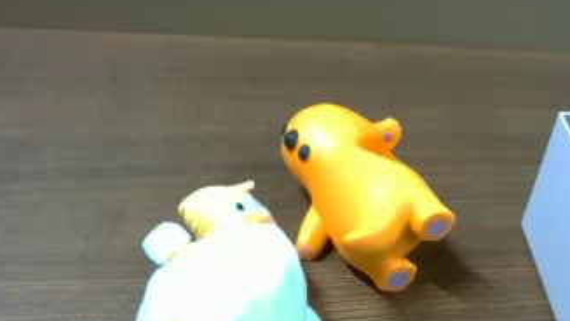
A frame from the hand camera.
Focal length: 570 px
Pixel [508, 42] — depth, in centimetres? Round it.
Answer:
62 centimetres
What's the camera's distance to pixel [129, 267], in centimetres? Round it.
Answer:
34 centimetres
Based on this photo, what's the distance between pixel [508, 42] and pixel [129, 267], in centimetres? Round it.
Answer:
48 centimetres
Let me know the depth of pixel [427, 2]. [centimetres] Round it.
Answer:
59 centimetres
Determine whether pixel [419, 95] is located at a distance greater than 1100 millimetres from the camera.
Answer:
no
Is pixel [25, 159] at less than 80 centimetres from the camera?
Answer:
yes
